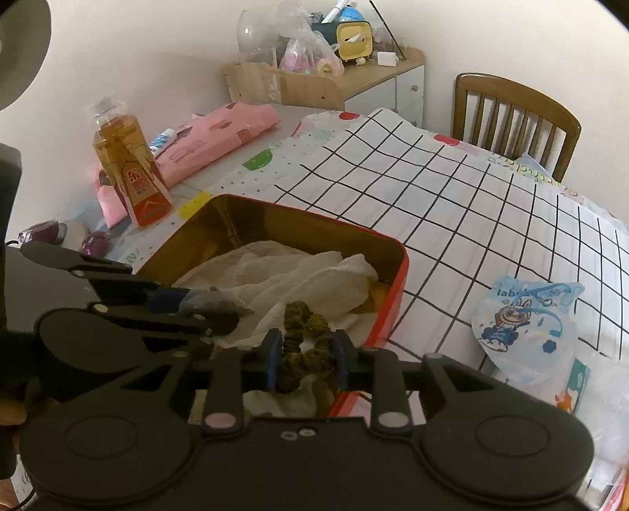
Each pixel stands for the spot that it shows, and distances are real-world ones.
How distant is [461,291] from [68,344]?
0.870 feet

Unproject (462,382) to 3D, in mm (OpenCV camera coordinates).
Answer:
(45, 34, 73)

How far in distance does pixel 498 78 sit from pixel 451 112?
268 millimetres

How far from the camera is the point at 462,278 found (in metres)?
0.237

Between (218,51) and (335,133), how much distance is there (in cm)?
45.5

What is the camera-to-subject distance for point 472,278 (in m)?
0.235

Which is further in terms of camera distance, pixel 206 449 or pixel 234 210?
pixel 234 210

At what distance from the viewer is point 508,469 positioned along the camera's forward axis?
1.36 inches

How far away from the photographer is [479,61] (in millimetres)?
665

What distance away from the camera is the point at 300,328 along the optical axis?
14.0cm

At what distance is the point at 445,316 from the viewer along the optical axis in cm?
21.7

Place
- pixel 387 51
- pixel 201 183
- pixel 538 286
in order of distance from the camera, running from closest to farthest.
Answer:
pixel 538 286, pixel 201 183, pixel 387 51

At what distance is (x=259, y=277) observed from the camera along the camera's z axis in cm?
23.1

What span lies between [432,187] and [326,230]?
0.179 metres

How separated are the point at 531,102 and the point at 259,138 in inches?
31.91

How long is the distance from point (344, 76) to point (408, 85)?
0.259 m

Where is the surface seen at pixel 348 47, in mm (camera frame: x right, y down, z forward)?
(112, -631, 658)

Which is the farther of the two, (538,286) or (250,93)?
(250,93)

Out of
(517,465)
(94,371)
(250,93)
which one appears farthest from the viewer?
(250,93)

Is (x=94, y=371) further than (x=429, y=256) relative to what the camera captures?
No

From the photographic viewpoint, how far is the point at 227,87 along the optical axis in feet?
2.103

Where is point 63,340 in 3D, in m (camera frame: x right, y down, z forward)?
(-0.088, 0.026, 0.074)

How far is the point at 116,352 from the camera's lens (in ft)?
0.290
